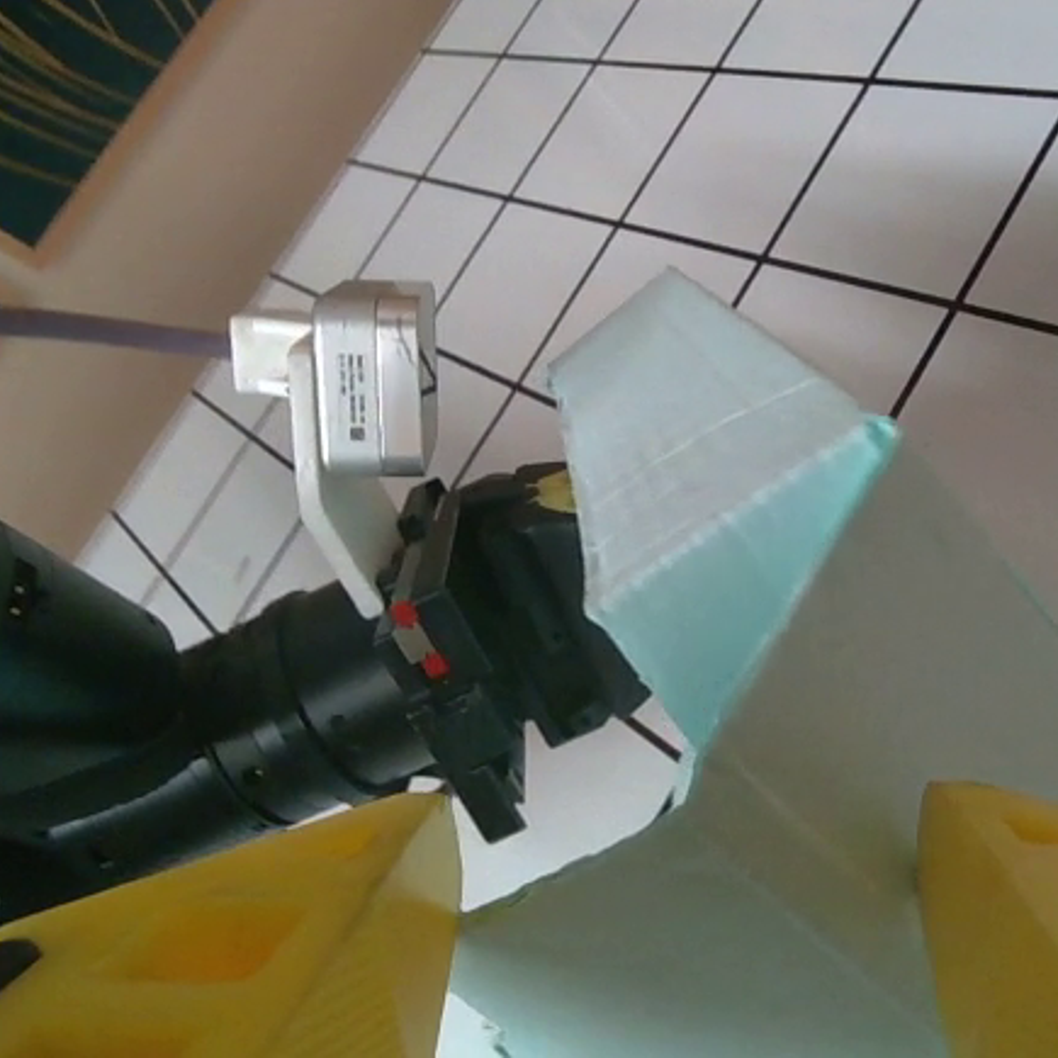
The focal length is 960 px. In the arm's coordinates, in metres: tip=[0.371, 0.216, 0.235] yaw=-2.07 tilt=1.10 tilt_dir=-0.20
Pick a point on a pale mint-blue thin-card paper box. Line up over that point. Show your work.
Pale mint-blue thin-card paper box: at (818, 614)
Where the gripper would land: (684, 839)
Offset right in the picture ≈ 0.014 m
Offset up in the picture ≈ 0.022 m
Picture right, in the arm's axes = (cos(yaw), sin(yaw)) = (cos(-2.07), sin(-2.07)) = (-0.479, -0.878)
Picture up, in the arm's axes = (-sin(yaw), cos(yaw)) = (0.878, -0.479)
Move = offset right · picture right + offset up · picture up = 0.014 · (-0.479, -0.878) + 0.022 · (0.878, -0.479) = (0.013, -0.023) m
New position = tip + move = (0.371, 0.216) + (0.013, -0.023) = (0.384, 0.193) m
Length of the move = √(0.013² + (-0.023)²) = 0.026 m
Already lined up (within 0.02 m)? 0.026 ≥ 0.02, so no
